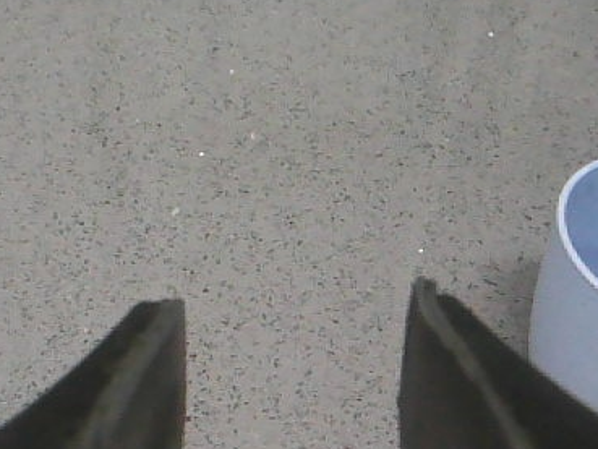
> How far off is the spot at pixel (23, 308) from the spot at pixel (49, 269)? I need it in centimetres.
Approximately 2.4 cm.
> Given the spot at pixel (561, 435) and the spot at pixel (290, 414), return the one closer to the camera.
The spot at pixel (561, 435) is nearer the lens.
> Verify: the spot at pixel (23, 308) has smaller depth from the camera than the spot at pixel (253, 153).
Yes
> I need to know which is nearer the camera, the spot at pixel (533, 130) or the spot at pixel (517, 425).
The spot at pixel (517, 425) is closer.
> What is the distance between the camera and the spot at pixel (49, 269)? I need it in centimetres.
About 39.7 cm.
